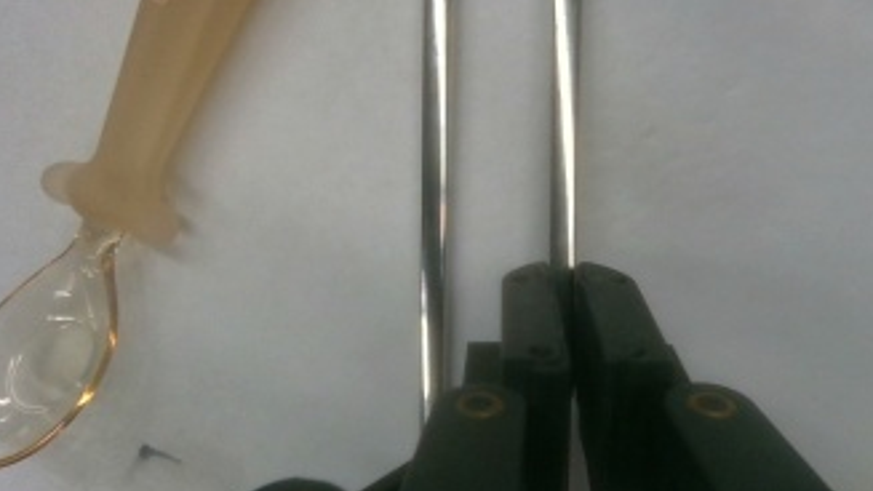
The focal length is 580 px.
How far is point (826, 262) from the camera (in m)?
0.112
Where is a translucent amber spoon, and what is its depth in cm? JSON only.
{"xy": [28, 366], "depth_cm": 12.3}
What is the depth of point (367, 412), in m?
0.119
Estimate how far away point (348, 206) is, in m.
0.118
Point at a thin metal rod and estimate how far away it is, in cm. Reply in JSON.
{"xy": [436, 180], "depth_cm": 11.7}
